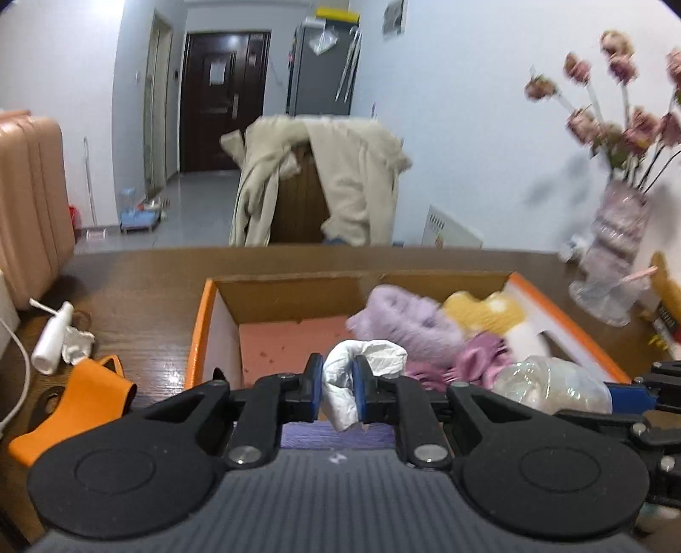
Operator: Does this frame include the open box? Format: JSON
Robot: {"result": true}
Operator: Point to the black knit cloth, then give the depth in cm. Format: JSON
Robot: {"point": null, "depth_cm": null}
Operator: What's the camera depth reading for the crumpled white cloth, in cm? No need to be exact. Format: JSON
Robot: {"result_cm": 14}
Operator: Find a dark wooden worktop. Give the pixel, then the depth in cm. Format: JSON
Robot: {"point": [141, 289], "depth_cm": 34}
